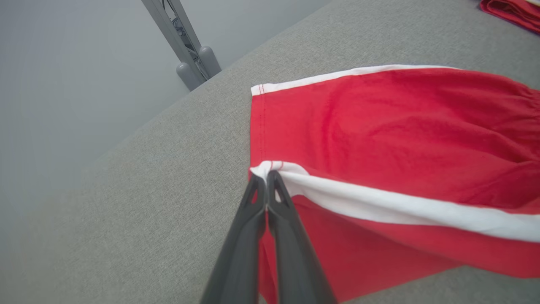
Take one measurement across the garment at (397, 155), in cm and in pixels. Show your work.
Real size: about 22.0 cm
Edges: (387, 65), (413, 279)
Apparent size = sqrt((413 - 387)^2 + (279 - 65)^2) = 216 px
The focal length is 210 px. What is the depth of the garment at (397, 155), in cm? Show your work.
Depth = focal length * real size / apparent size = 210 * 22.0 / 216 = 21.4 cm
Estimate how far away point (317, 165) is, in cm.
20.9
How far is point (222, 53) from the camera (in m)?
0.59
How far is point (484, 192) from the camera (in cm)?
16.7
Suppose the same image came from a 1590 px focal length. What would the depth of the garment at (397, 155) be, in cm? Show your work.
Depth = focal length * real size / apparent size = 1590 * 22.0 / 216 = 161.9 cm
